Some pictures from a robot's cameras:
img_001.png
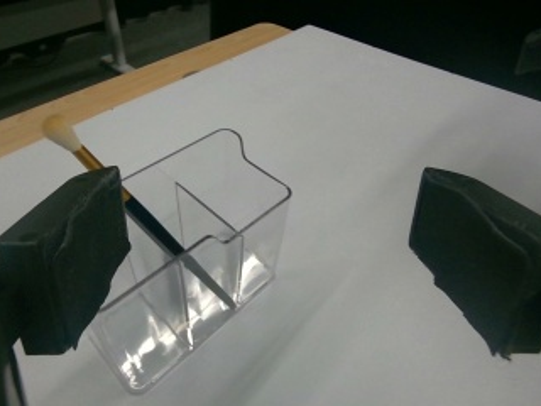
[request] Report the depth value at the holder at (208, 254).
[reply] Maybe 0.177 meters.
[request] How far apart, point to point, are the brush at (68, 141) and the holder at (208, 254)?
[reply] Best guess: 0.083 meters.
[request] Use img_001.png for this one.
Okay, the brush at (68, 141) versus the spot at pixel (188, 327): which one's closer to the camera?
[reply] That would be the brush at (68, 141).
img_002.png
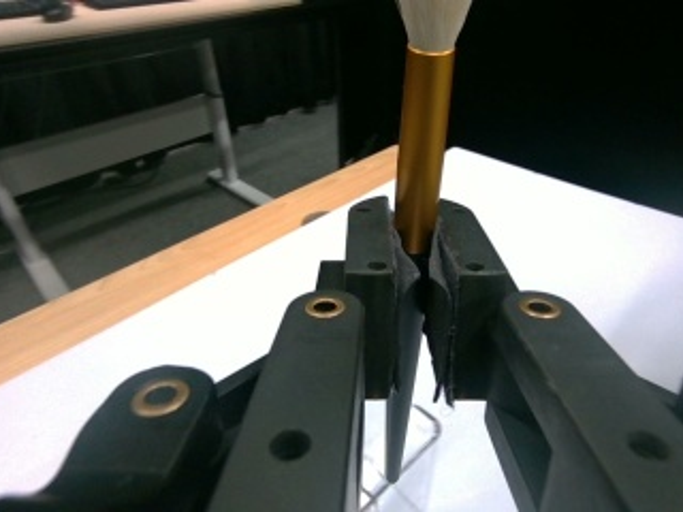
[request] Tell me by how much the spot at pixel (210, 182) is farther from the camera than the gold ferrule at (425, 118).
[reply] Approximately 1.940 meters.
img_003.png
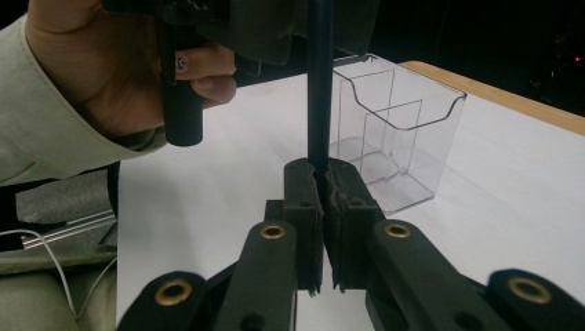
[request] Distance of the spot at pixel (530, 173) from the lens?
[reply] It's about 0.301 meters away.
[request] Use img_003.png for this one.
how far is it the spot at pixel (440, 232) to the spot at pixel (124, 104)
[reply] Close to 0.265 meters.
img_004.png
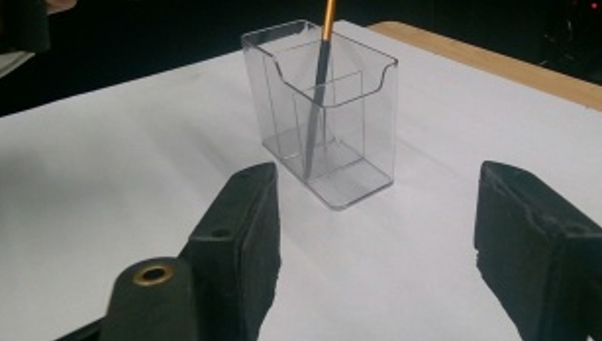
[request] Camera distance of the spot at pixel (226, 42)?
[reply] Around 1.223 meters.
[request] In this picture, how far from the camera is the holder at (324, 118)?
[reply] Somewhere near 0.268 meters.
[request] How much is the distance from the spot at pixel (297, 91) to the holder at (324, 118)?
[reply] Somewhere around 0.032 meters.
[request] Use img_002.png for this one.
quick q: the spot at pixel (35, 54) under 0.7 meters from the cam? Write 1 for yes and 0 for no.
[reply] 0
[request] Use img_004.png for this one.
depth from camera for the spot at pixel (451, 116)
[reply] 0.407 meters from the camera.
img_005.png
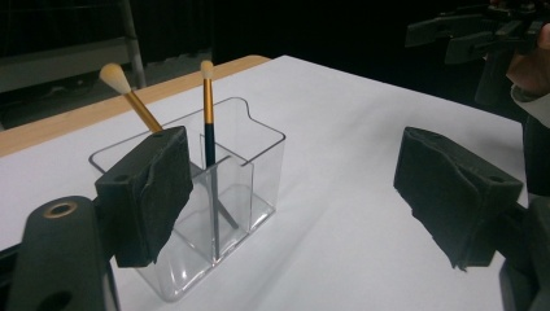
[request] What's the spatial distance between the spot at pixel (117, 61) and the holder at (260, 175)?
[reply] It's about 1.788 meters.
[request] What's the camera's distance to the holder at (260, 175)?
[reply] 0.221 meters or so.
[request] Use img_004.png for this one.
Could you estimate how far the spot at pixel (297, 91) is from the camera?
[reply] Maybe 0.285 meters.
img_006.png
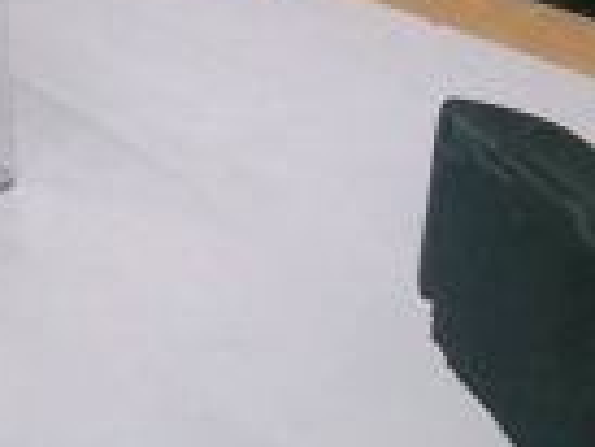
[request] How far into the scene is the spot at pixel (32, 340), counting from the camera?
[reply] 0.277 meters, roughly.
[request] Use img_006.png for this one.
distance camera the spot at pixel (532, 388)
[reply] It's 0.091 meters away.
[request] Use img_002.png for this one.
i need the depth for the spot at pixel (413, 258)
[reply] That's 0.110 meters.
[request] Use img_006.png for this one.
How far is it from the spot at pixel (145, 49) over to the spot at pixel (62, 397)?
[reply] 0.209 meters or so.
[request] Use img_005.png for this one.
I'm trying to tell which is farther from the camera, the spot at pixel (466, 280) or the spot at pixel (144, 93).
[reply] My answer is the spot at pixel (144, 93).
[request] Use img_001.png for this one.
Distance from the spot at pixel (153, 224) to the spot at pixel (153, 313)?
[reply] Just about 0.047 meters.
